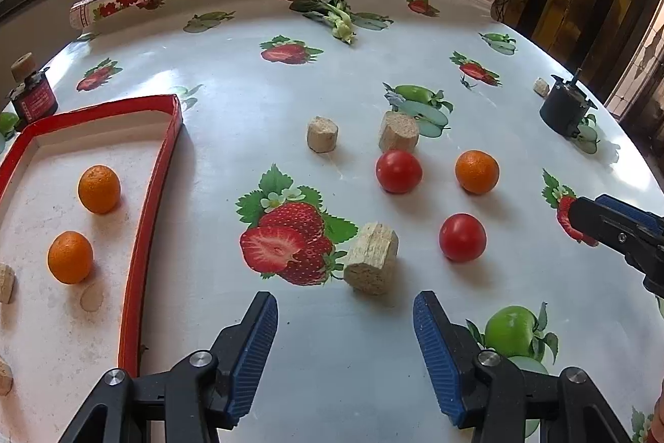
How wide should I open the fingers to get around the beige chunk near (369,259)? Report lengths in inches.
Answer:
roughly 1.0 in
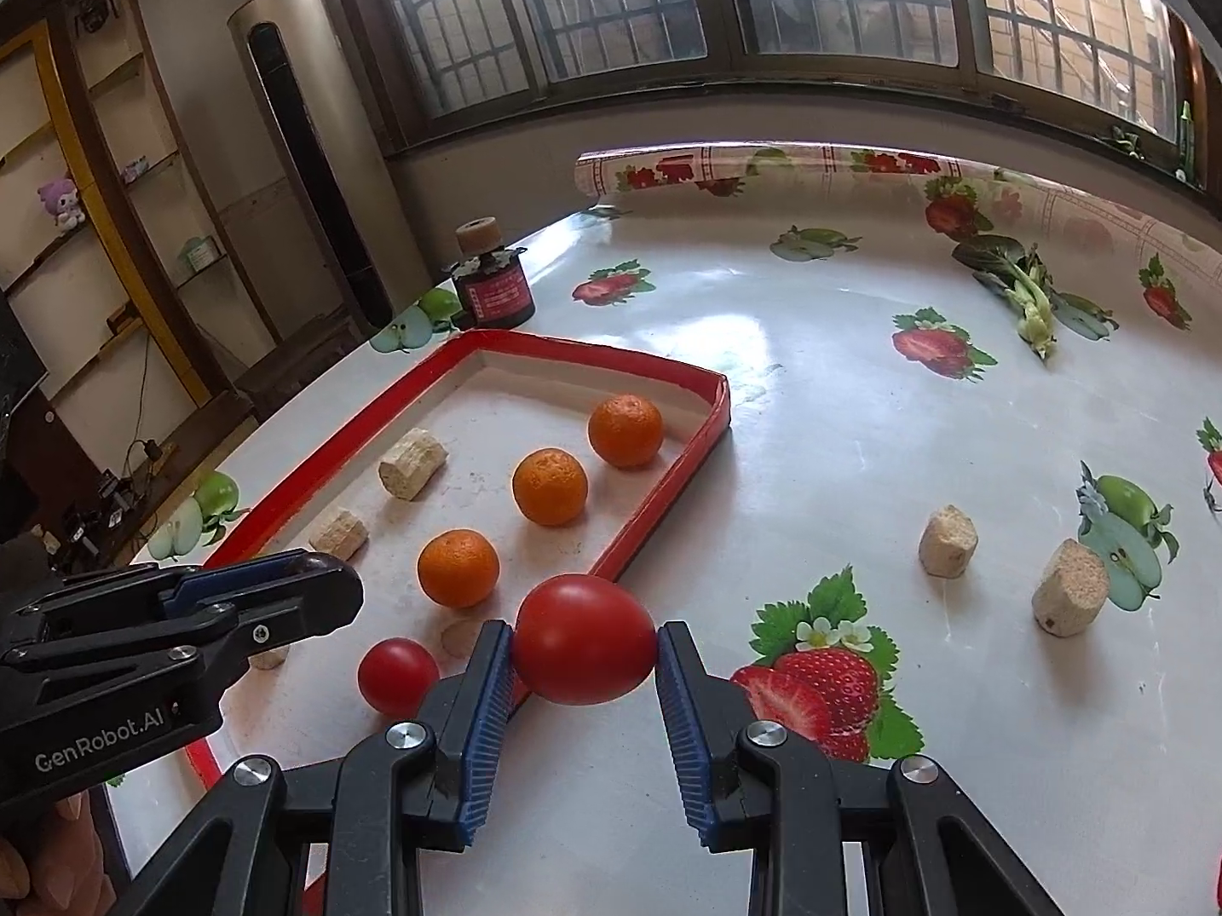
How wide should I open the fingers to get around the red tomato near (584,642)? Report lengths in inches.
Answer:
roughly 1.3 in
